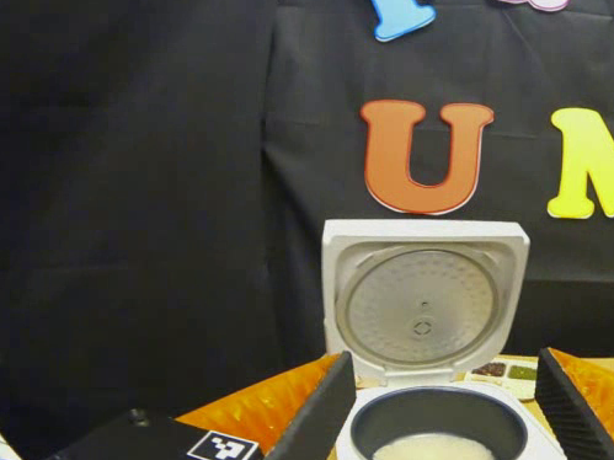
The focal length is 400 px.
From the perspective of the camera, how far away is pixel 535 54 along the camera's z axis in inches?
26.75

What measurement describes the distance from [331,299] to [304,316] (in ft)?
2.044

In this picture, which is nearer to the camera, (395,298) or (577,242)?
(395,298)

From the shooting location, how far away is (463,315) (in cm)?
41.9

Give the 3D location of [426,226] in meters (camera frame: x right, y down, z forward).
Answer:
(0.119, -0.003, 0.380)

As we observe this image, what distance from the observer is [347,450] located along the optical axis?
0.341m

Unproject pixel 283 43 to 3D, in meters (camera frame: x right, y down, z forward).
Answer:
(-0.096, -0.523, 0.910)

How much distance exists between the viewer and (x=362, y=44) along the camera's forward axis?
849mm

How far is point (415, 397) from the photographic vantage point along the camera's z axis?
42.7 centimetres

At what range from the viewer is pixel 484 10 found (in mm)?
711

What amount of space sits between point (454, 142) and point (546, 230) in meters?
0.306

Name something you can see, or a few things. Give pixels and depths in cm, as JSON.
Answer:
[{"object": "little dish", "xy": [506, 372], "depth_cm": 63.7}]

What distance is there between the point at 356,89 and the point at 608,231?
697 millimetres

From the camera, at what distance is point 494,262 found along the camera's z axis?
1.245 ft

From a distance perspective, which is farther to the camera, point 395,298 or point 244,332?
point 244,332

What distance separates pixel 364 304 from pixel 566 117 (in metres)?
0.659

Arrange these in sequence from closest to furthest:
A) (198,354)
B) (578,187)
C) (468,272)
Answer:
(468,272)
(578,187)
(198,354)

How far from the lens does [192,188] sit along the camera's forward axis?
826mm
